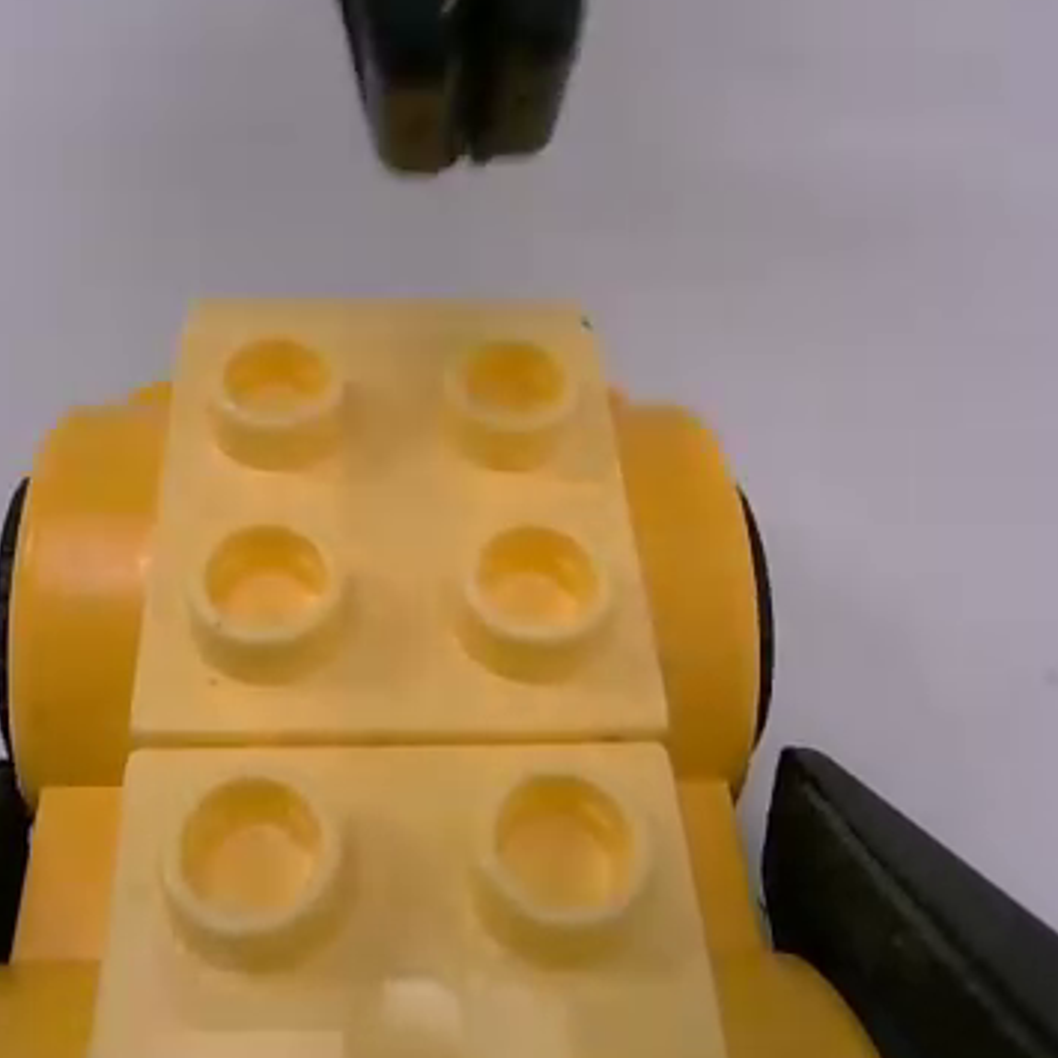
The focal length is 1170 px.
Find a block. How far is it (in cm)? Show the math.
Location: (439, 919)
Endpoints: (111, 919), (698, 919)
Size in pixels = 698 - 111 = 587 px
Physical size ≈ 3.2 cm
Distance = focal length × physical size / size in pixels = 1170 × 3.2 / 587 = 6.4 cm
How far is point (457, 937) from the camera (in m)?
0.06
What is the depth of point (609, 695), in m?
0.07
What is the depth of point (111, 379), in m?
0.14
